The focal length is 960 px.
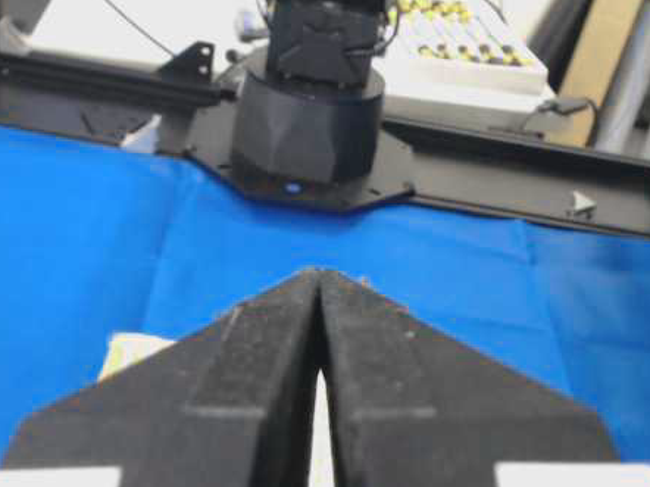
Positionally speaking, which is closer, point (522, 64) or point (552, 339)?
point (552, 339)

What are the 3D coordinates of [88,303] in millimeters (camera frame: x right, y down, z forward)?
(-156, 40, 632)

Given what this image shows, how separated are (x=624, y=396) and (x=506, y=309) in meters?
0.11

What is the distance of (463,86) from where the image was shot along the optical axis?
1.11 metres

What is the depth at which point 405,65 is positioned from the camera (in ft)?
3.56

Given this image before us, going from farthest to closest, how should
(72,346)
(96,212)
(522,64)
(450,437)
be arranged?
(522,64)
(96,212)
(72,346)
(450,437)

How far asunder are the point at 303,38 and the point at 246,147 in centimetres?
11.6

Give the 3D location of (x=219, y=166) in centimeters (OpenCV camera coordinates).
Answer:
(-8.8, -6.4, 80.5)

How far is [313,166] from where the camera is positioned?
0.80 meters

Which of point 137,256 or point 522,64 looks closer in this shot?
point 137,256

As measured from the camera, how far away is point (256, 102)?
792 millimetres

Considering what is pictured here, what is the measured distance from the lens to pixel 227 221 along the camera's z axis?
2.477 feet

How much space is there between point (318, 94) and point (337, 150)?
5.1 cm

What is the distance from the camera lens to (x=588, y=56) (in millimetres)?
2177

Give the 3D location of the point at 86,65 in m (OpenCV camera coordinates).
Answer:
(-0.236, -0.176, 0.950)

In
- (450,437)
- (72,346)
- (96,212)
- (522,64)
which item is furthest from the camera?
(522,64)

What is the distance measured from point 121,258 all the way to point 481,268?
280 mm

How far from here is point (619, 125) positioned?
8.691 ft

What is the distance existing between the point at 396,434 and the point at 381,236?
697 mm

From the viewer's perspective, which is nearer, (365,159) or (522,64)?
(365,159)

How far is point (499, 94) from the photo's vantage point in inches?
43.86

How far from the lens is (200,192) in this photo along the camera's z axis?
2.593 ft

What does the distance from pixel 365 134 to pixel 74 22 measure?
1.455 ft
